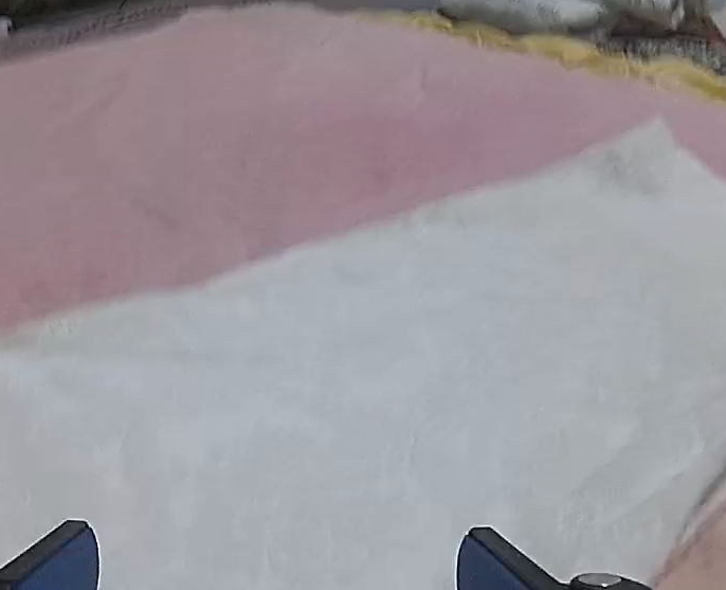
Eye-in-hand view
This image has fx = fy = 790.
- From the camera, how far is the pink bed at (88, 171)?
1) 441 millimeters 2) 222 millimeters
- 1)
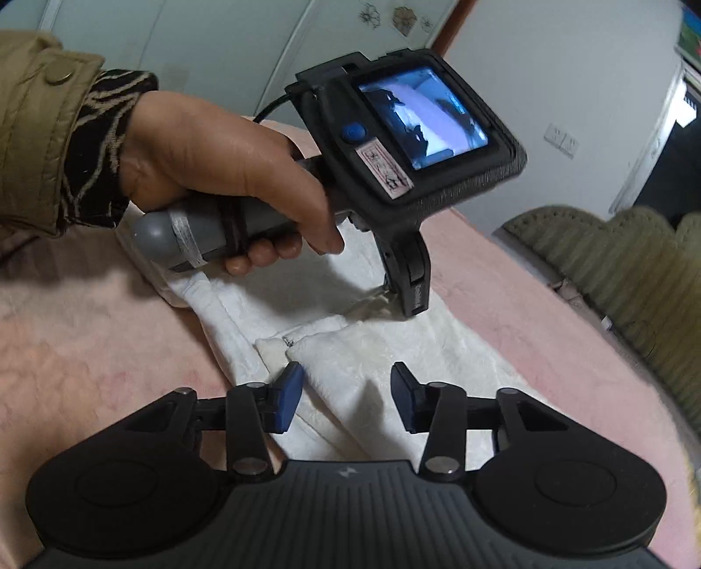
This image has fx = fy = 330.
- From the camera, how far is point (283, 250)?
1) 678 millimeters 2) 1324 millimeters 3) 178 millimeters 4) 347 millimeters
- 3)
